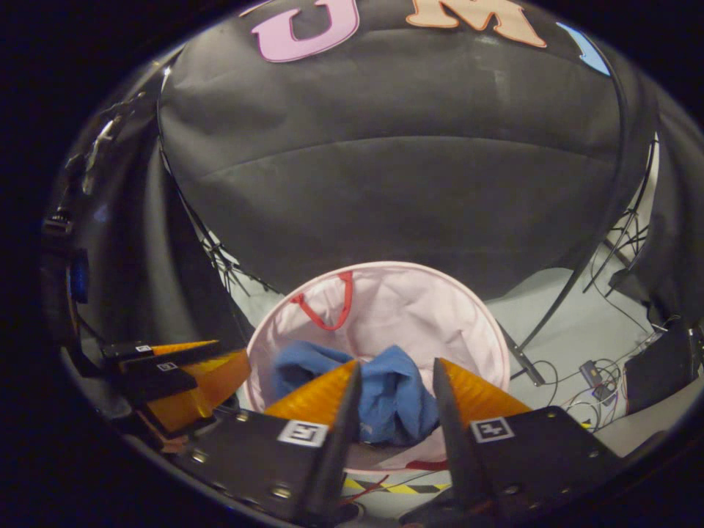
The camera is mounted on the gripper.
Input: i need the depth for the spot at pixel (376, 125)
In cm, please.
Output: 41.3 cm.
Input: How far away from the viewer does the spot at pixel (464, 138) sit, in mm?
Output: 389 mm.
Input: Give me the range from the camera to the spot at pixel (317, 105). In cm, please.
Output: 39.6 cm.
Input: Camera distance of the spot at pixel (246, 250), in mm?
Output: 730 mm.
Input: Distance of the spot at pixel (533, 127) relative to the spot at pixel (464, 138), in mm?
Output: 177 mm.
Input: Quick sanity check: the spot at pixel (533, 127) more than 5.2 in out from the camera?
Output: Yes.
